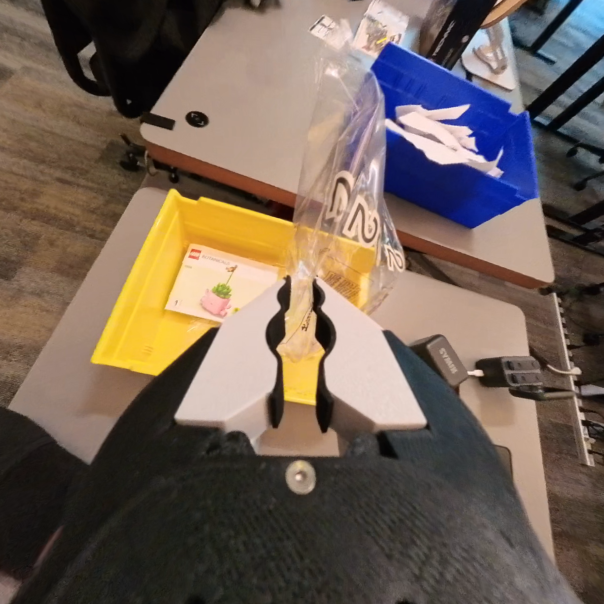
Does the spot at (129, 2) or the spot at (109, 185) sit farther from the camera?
the spot at (109, 185)
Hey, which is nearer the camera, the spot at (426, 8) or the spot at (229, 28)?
the spot at (229, 28)
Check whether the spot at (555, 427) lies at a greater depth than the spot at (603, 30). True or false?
false
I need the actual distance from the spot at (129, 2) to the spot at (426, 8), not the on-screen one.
0.792 m
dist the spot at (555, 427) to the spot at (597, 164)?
2.435 m
